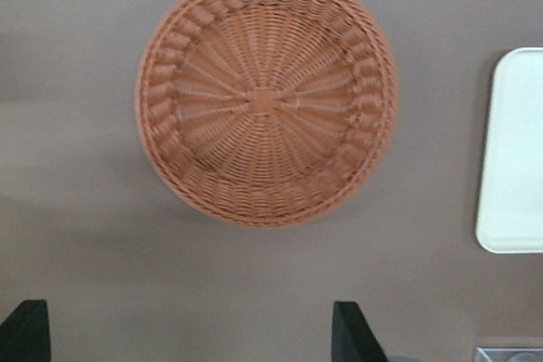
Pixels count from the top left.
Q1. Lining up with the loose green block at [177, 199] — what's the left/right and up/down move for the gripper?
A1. This photo doesn't show any loose green block.

Q2. whats the distance gripper tips -> the empty basket at [265, 95]
A2. 17.3 inches.

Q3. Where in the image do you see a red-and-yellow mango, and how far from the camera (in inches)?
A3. I don't see the red-and-yellow mango anywhere in the frame.

